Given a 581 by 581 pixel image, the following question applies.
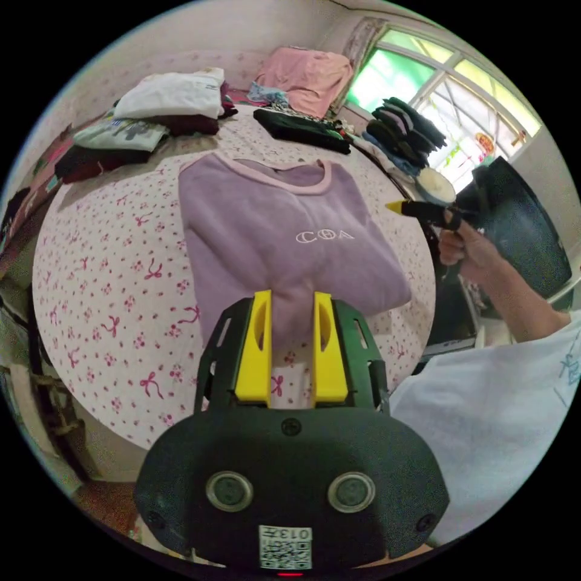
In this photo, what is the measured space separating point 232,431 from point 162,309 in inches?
7.43

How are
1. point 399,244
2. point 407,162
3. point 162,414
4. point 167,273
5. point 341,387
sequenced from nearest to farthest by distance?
point 341,387
point 162,414
point 167,273
point 399,244
point 407,162

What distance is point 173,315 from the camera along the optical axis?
0.566 feet

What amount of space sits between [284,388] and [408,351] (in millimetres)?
276

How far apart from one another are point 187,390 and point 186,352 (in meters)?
0.043

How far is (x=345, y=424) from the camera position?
46 mm

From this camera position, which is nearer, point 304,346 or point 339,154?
point 304,346

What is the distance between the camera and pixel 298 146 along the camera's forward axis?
1.457 ft

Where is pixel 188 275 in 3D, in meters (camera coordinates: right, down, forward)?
(-0.134, -0.026, 0.194)

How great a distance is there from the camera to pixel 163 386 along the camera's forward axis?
0.141 metres

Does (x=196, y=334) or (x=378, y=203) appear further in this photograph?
(x=378, y=203)

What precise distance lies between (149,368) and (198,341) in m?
0.071

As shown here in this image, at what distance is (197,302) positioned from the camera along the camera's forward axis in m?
0.180

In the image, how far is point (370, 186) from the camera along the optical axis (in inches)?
20.16

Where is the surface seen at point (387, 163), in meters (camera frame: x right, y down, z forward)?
(0.470, -0.660, 0.622)

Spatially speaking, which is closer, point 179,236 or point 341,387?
point 341,387

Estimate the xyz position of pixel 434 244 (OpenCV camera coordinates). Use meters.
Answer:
(0.656, -0.237, 0.611)

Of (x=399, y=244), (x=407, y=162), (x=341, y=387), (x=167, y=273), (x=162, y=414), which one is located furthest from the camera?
(x=407, y=162)

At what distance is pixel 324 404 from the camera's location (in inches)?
2.40

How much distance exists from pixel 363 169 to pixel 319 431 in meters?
0.823

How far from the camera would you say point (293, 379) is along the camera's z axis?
194 mm

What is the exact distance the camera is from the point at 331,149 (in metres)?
0.520

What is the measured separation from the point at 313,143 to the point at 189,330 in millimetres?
696
